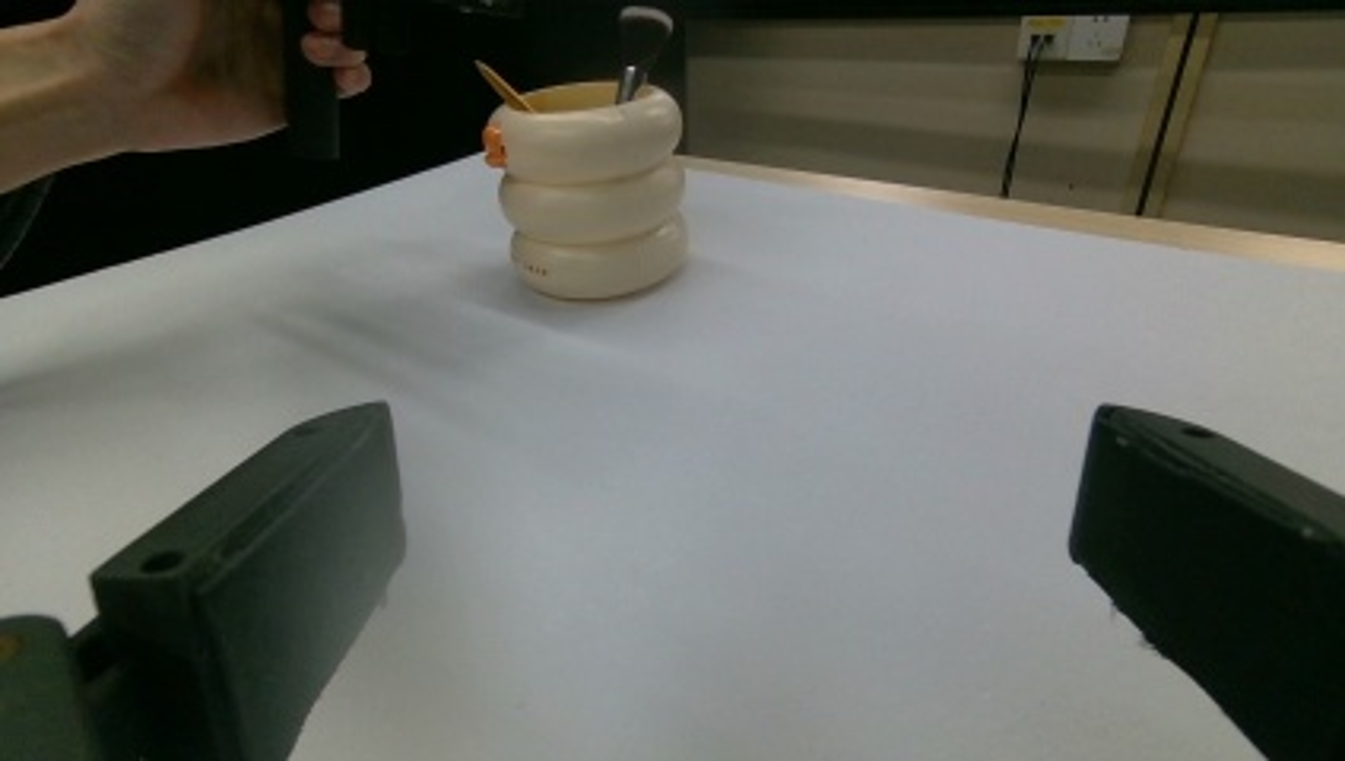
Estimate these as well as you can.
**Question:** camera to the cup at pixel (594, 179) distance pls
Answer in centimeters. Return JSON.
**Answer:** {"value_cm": 34}

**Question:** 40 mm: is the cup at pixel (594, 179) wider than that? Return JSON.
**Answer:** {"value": true}

